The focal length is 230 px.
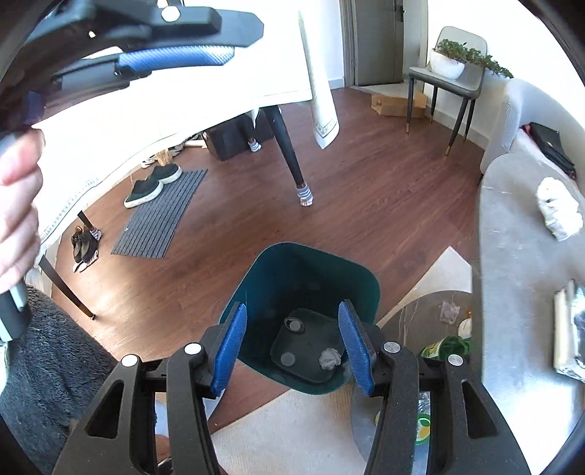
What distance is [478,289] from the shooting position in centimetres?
8.4

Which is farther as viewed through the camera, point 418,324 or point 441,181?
point 441,181

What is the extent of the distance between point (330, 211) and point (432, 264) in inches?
16.45

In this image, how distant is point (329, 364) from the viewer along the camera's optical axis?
1.605ft

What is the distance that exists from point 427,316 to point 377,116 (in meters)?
1.432

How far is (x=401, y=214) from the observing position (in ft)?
2.544

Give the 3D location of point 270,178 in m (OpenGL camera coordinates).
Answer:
(-0.097, 0.306, -0.982)

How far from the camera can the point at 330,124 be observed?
0.514 m

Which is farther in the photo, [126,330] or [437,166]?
[437,166]

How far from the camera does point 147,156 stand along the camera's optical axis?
1.280 ft

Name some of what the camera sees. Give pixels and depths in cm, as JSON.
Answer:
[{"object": "small cap", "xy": [288, 359], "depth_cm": 53.3}, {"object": "low round side table", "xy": [410, 311], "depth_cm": 44.5}, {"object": "green bottle", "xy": [446, 345], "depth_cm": 28.8}, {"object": "white lid", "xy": [294, 324], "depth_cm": 57.6}, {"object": "grey crumpled wad", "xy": [330, 359], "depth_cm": 49.3}, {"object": "dark teal bin", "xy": [304, 261], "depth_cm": 43.1}]

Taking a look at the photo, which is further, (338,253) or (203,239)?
(203,239)

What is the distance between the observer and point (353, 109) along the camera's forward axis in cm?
141.0

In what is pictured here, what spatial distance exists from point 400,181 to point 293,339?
2.586 feet

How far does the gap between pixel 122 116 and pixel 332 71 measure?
6.892ft

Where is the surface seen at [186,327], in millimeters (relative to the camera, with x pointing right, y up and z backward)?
(-335, -257, -625)

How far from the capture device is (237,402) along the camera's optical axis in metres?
0.480

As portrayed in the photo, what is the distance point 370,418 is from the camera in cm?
32.3
